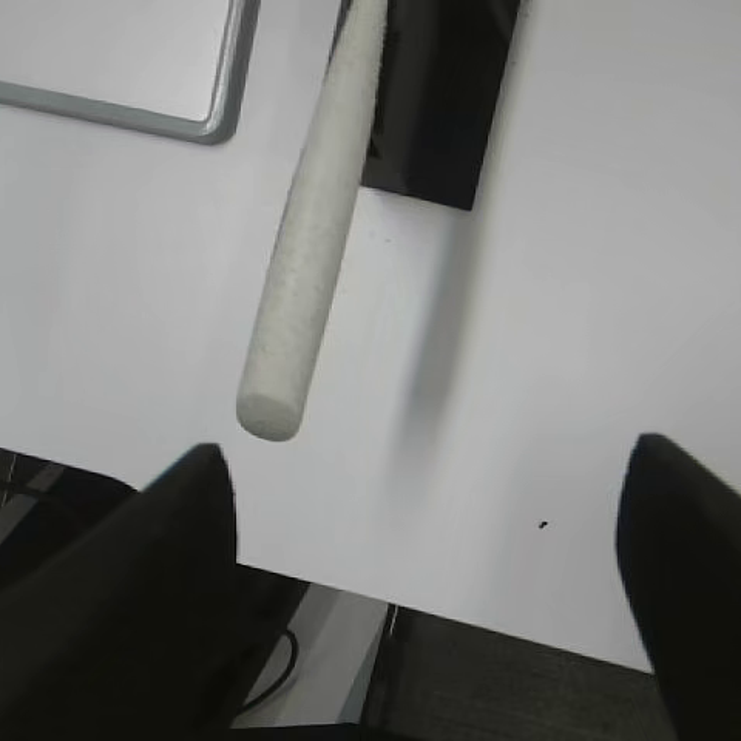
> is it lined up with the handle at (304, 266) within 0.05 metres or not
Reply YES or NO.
YES
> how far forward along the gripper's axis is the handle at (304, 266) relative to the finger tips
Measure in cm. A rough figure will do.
roughly 9 centimetres
